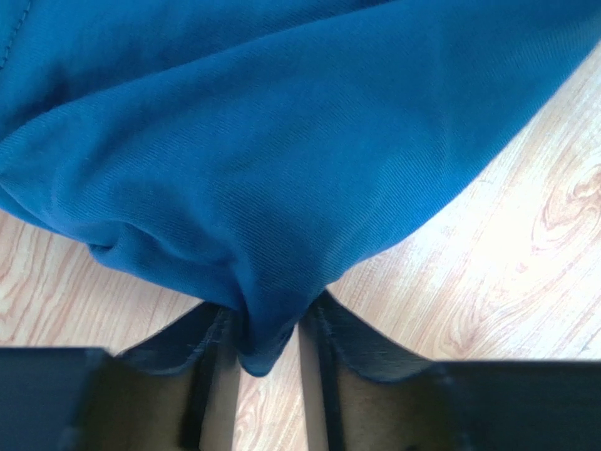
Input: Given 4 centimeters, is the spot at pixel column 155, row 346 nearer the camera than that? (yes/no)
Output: no
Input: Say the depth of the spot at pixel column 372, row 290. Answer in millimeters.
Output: 172
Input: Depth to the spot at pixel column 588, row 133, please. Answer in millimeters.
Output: 151
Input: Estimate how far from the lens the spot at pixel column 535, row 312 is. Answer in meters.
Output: 0.184
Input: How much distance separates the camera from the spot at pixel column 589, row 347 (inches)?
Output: 7.7
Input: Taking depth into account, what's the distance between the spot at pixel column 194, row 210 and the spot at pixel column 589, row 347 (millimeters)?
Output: 193
